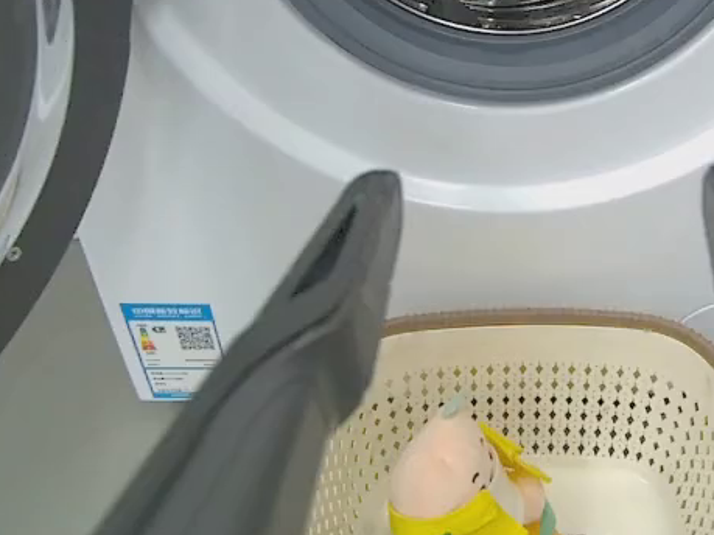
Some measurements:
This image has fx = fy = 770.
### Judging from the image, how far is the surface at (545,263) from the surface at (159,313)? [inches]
11.8

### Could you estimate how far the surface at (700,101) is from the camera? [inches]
18.6

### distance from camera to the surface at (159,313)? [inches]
25.7

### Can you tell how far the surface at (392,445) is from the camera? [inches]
25.0

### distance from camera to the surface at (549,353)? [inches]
23.1

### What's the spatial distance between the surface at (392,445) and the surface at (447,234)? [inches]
7.2

